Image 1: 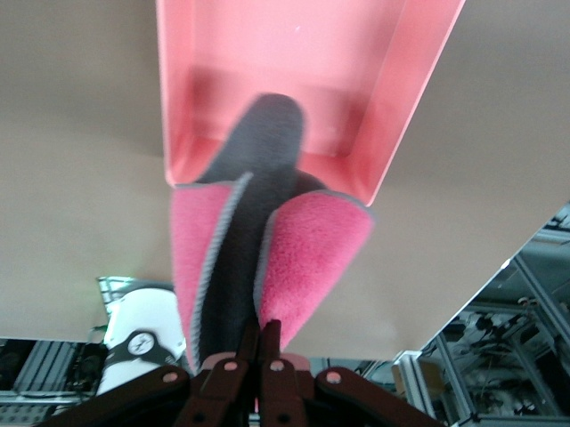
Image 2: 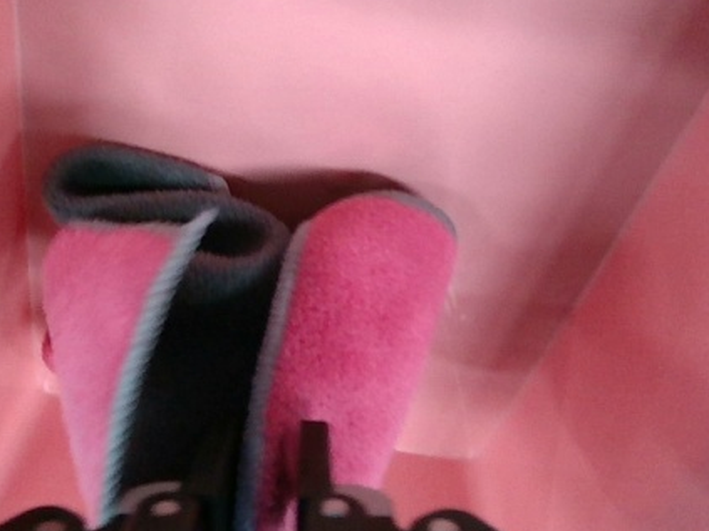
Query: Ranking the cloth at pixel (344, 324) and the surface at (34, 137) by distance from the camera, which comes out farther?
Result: the surface at (34, 137)
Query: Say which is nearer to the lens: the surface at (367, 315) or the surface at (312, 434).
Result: the surface at (312, 434)
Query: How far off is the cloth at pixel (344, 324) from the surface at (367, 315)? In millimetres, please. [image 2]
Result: roughly 8 millimeters
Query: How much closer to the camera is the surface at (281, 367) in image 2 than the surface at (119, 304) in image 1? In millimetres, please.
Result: 510 millimeters
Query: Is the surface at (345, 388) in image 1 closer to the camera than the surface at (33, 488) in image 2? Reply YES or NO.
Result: YES
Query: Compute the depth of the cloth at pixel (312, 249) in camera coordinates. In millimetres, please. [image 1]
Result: roughly 175 millimeters
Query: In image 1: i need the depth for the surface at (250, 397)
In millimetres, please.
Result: roughly 125 millimeters
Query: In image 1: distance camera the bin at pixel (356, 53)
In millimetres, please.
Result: roughly 396 millimeters
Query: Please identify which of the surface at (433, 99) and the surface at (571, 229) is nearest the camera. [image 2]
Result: the surface at (433, 99)
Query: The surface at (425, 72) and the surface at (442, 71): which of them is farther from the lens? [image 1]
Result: the surface at (442, 71)
